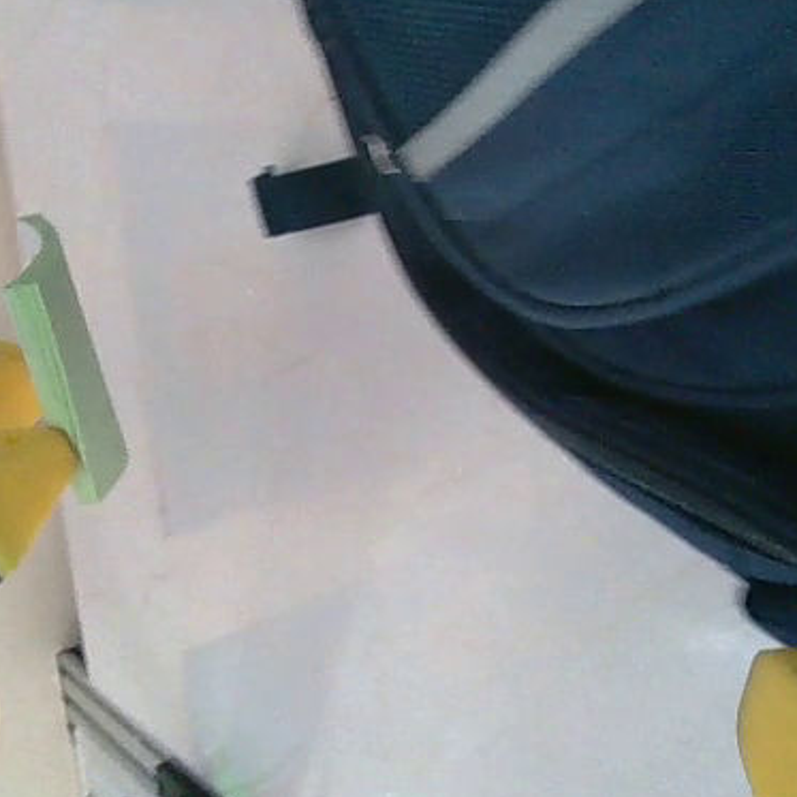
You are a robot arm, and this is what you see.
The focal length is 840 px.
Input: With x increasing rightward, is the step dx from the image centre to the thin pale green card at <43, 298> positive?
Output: no
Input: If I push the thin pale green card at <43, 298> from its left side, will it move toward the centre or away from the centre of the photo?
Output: toward the centre
